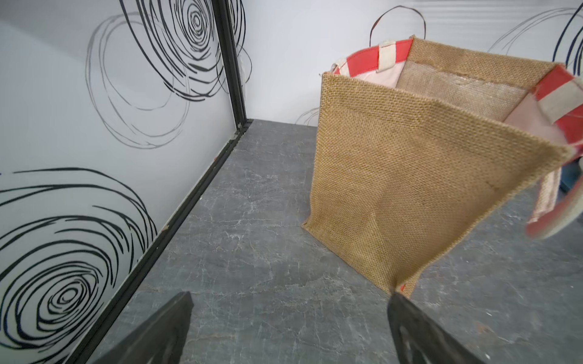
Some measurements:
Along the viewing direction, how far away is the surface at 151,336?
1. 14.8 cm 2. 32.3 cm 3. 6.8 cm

3

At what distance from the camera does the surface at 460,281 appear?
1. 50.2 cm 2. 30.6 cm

2

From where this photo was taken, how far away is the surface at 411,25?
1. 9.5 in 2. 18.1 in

2

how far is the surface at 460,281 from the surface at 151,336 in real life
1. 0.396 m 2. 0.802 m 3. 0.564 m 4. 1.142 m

1

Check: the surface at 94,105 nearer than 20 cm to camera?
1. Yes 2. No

2

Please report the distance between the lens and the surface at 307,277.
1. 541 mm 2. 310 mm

2

